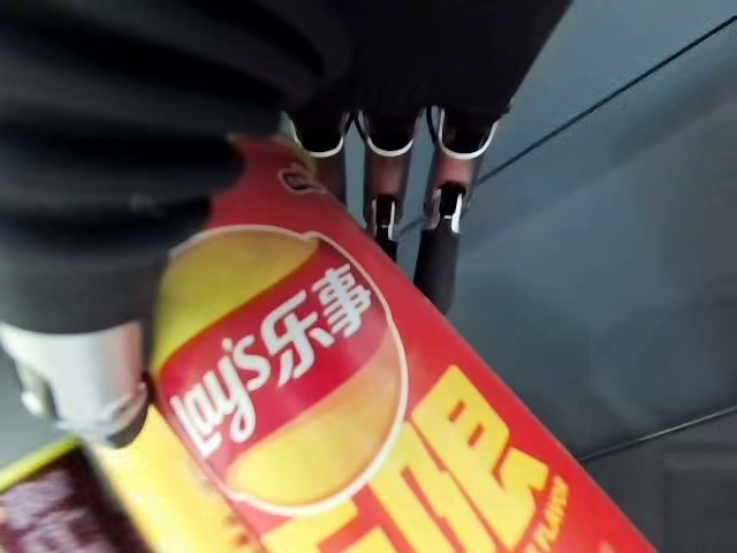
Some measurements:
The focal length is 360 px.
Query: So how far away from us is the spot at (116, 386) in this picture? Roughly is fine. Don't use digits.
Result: Seventy millimetres
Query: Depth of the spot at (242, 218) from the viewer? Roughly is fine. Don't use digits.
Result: Seventy-nine millimetres
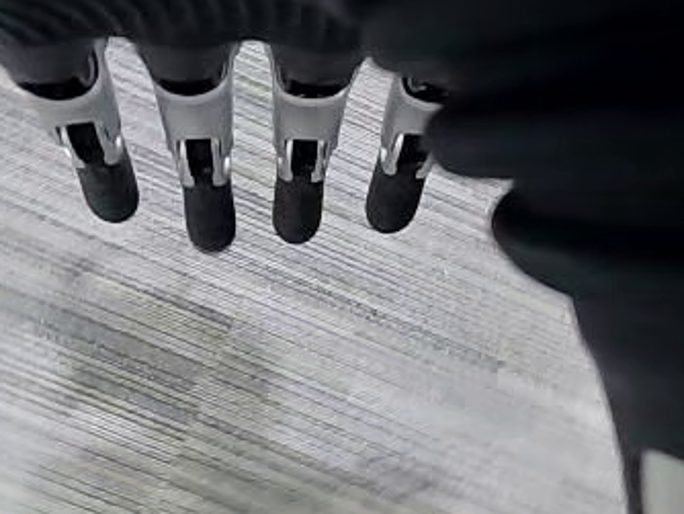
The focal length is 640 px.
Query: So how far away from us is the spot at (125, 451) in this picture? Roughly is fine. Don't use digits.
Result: Four hundred eighty-two millimetres
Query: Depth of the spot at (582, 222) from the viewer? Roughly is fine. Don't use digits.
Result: Sixty-six millimetres
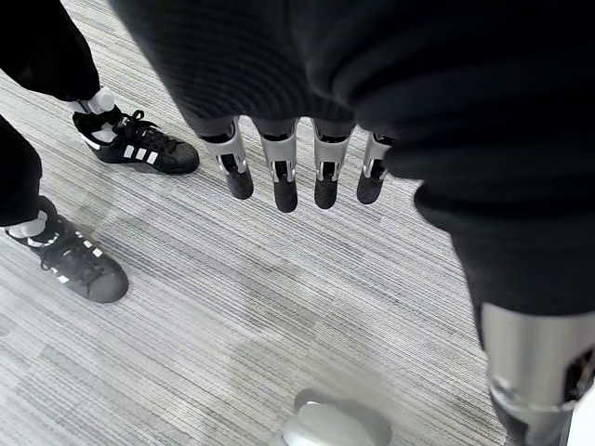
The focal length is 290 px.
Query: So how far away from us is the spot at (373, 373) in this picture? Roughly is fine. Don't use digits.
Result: Five hundred twenty-three millimetres
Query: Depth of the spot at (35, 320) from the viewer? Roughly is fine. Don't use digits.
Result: Five hundred thirty-four millimetres
